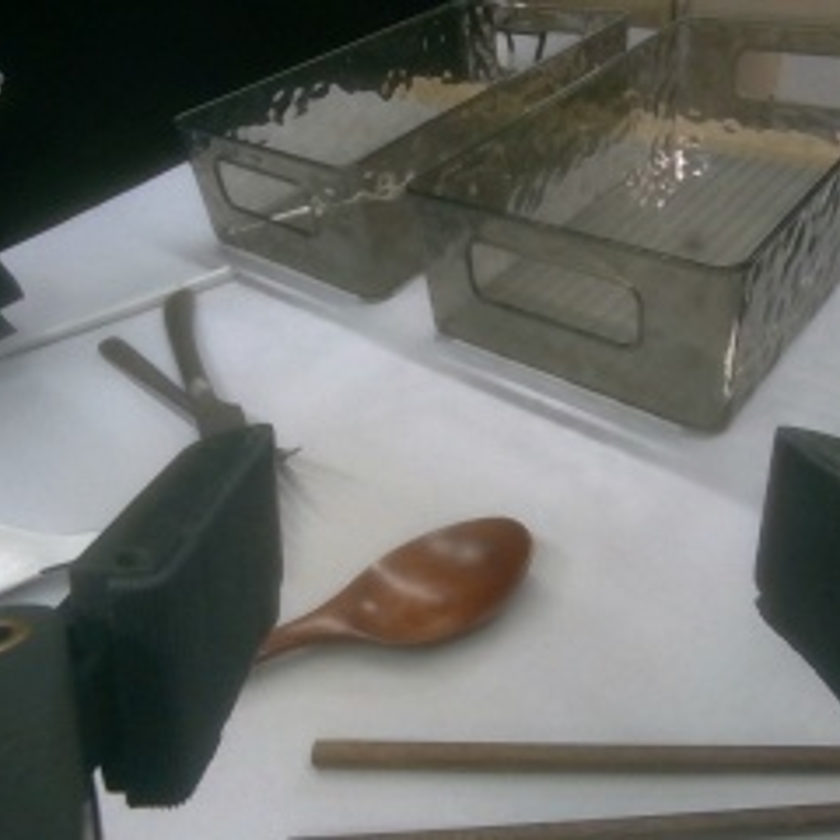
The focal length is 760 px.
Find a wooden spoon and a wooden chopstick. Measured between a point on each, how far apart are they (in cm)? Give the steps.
Wooden spoon: at (432, 589), depth ≈ 24.3 cm
Wooden chopstick: at (341, 754), depth ≈ 22.1 cm
Gap in the image plane ≈ 5.0 cm
Depth gap = 24.3 - 22.1 = 2.2 cm
Distance = sqrt(gap in the image plane^2 + depth gap^2) = sqrt(5.0^2 + 2.2^2) = 5.5 cm
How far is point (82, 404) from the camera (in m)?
0.37
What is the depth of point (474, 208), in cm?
30.6
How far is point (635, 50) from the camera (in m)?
0.43
